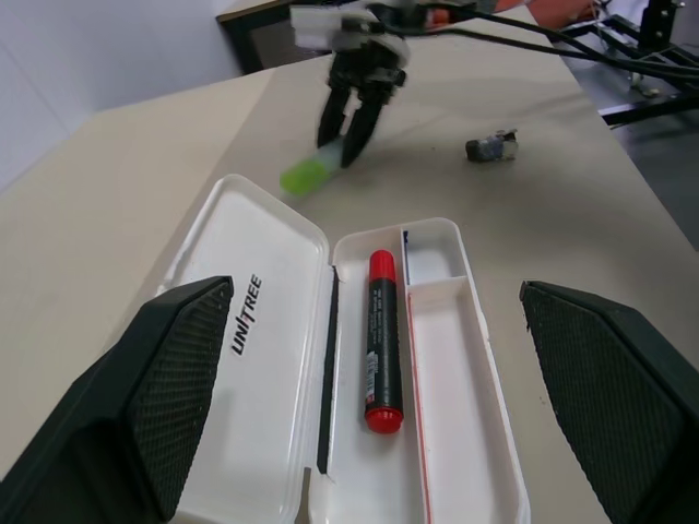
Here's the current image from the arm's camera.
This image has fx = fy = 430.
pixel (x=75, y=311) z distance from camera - 14.0 inches
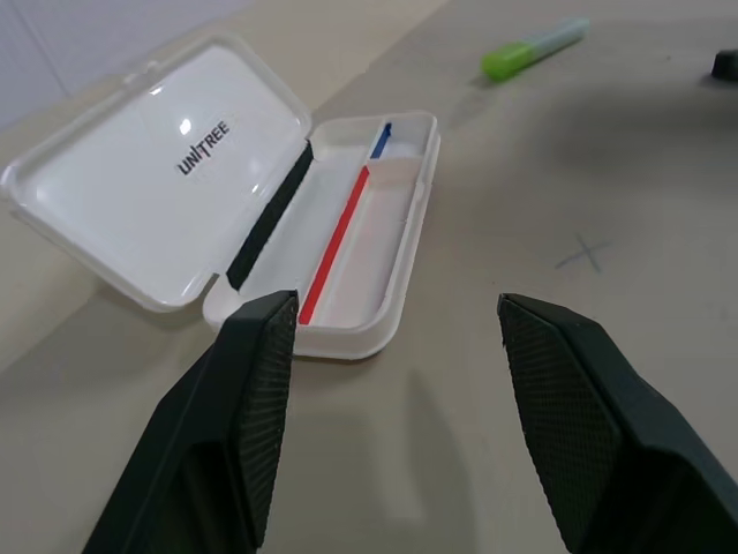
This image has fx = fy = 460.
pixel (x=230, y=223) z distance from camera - 9.1 inches
